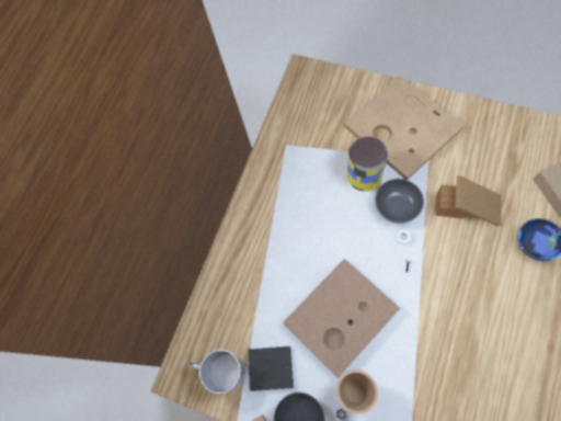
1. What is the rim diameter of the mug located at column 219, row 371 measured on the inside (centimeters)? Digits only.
7
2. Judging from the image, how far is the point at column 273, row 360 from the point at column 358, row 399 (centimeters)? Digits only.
17
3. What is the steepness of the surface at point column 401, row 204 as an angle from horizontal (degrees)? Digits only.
0
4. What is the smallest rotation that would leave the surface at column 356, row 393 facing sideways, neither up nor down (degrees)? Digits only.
90
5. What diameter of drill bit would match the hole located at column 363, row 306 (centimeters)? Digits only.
2
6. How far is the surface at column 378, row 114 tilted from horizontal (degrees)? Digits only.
0
